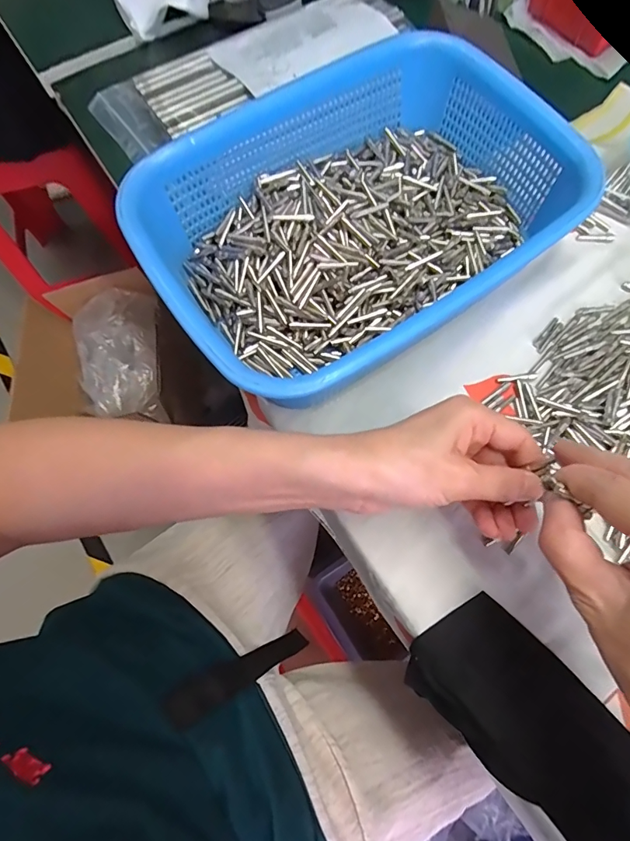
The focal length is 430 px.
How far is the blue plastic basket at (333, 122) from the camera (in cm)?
30.9
